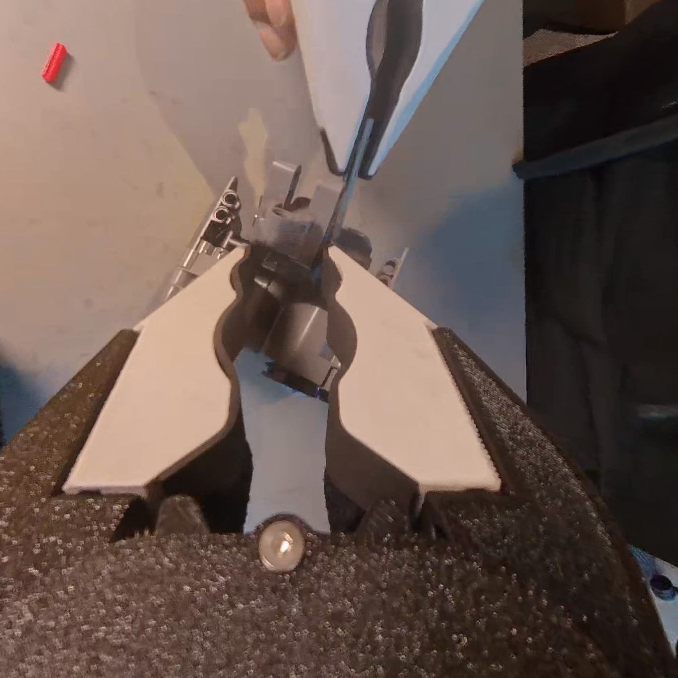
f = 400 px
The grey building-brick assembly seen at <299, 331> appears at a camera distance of 14.0 cm.
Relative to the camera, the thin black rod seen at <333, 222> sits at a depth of 13.4 cm.
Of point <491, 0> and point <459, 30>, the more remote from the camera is point <491, 0>.
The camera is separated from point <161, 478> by 6.4 cm.
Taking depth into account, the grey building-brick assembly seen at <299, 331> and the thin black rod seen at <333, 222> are 3.9 cm apart.
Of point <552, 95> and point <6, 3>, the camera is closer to point <6, 3>.
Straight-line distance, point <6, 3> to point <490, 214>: 26.3 cm.
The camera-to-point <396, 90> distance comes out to 11.7 cm.
